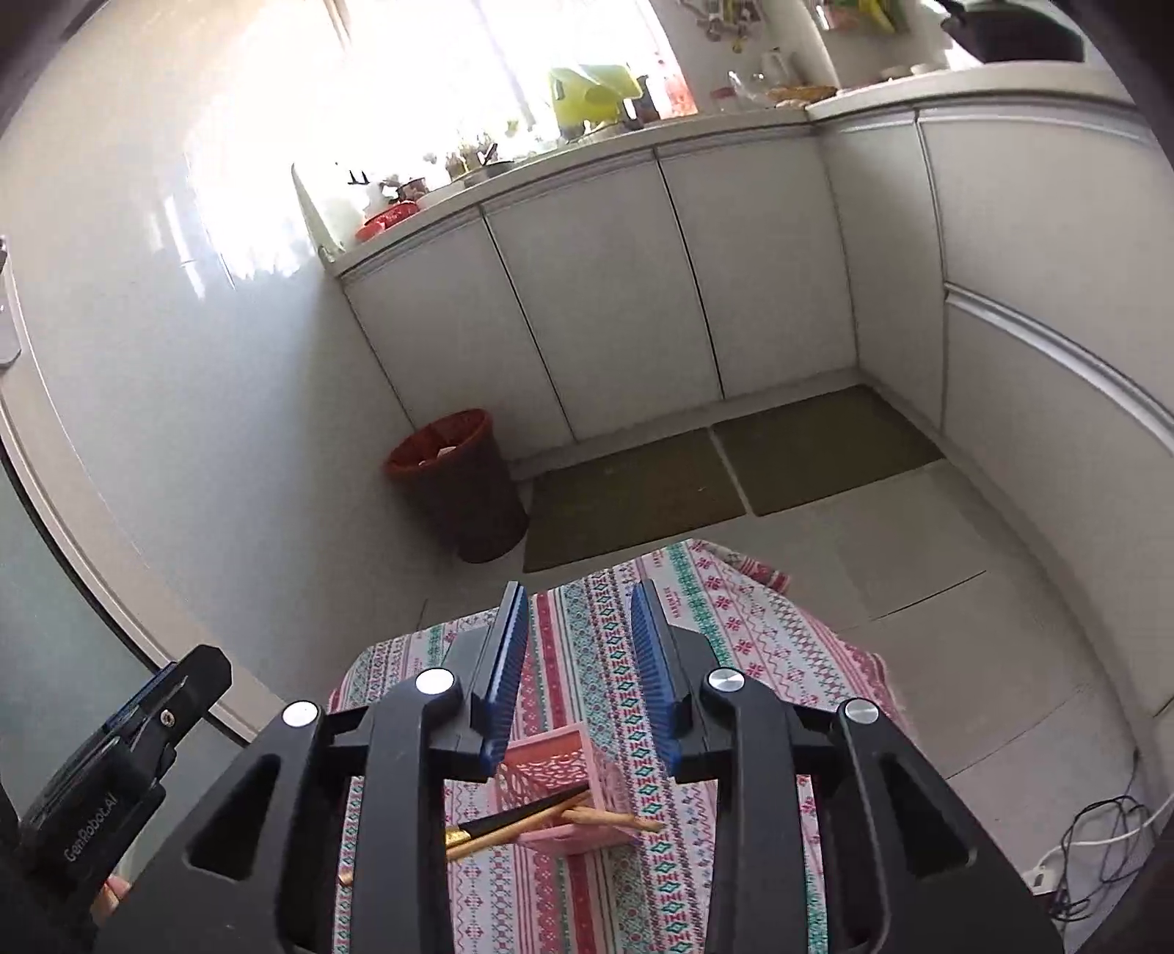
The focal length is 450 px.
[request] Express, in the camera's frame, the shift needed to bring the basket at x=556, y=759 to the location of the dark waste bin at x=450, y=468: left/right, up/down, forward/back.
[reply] 252 millimeters to the left, 238 millimeters up, 626 millimeters forward.
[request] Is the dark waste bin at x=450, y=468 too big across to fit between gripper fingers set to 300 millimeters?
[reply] No.
